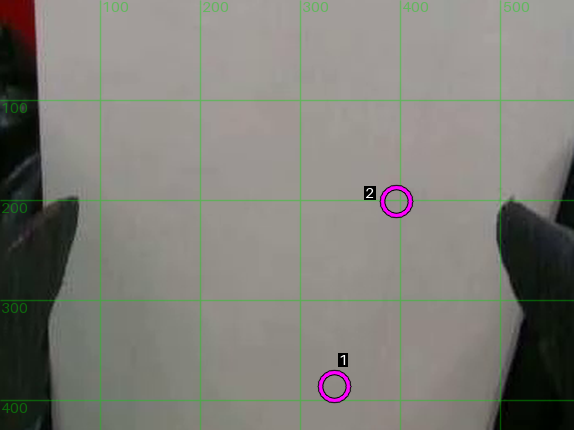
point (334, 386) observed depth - 53.3 cm
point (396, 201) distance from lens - 46.4 cm
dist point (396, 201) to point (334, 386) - 15.8 cm
